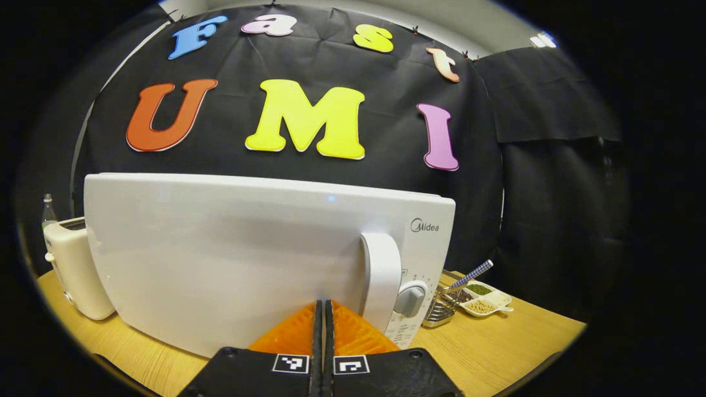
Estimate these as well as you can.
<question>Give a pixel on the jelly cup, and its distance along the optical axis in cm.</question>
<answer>The camera can't see the jelly cup from here.</answer>
<question>Range to pixel (276, 347)?</question>
<answer>7.1 cm</answer>
<question>Which one's nearer, pixel (418, 252) or pixel (166, 178)?</question>
<answer>pixel (166, 178)</answer>
<question>Where in the image can you see the closed microwave oven?</question>
<answer>(245, 252)</answer>
